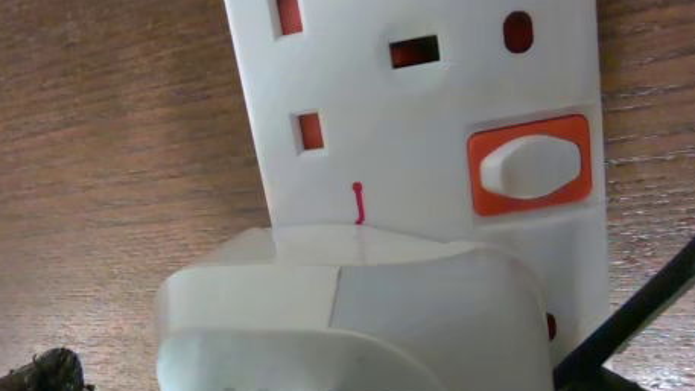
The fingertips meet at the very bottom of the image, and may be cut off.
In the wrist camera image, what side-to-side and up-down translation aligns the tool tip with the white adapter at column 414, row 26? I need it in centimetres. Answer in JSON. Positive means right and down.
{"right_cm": 1.6, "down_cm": -6.3}

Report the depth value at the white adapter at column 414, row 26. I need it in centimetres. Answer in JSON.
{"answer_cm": 8.5}

